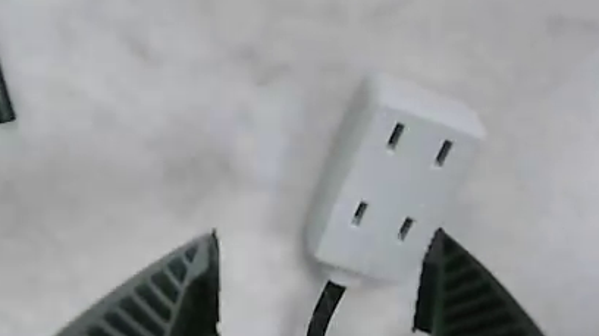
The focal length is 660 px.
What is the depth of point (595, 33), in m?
0.16
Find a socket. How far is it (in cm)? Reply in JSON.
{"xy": [389, 179], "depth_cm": 15.5}
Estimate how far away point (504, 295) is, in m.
0.10
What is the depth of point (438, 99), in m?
0.17
